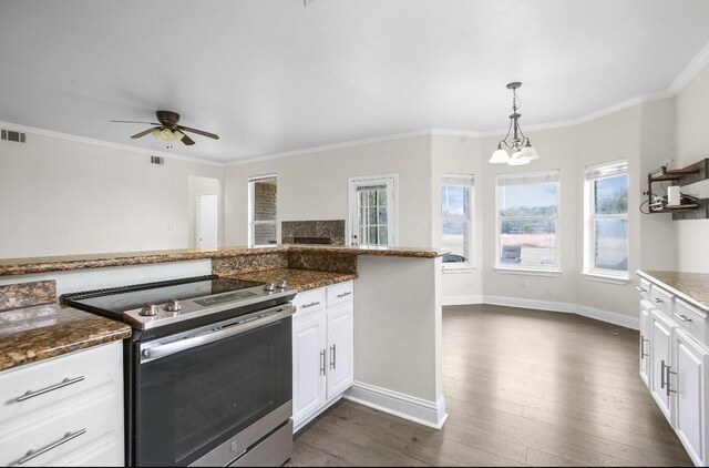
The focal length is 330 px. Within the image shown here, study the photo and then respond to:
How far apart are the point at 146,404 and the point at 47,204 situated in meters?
5.46

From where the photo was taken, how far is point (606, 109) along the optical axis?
3984mm

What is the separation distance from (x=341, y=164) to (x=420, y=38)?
10.4 ft

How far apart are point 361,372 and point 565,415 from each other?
3.77ft

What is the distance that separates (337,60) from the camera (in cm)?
279

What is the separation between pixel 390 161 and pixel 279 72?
7.97ft

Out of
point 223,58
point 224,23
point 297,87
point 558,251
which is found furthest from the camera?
point 558,251

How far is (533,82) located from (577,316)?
9.86ft

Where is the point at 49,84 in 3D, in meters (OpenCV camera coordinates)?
(-3.00, -1.46, 3.21)

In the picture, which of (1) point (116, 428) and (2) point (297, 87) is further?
(2) point (297, 87)

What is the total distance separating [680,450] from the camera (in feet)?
2.13

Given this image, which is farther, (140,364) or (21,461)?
(140,364)

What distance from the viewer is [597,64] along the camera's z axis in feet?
9.62

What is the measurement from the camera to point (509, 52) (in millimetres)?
2672

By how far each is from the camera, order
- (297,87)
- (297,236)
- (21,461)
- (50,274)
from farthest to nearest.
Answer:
(297,236) > (297,87) > (50,274) > (21,461)

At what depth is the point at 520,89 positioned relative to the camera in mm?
3391

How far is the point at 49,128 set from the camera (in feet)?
14.8

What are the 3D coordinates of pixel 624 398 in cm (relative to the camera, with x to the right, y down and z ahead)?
(181, 110, 219)

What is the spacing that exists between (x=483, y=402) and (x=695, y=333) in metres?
1.13

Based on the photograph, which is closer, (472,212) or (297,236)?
(472,212)

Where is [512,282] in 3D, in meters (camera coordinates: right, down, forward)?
(2.33, 0.71, 4.84)

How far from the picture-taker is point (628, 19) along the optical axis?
2.28 metres

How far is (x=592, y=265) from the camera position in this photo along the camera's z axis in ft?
14.3
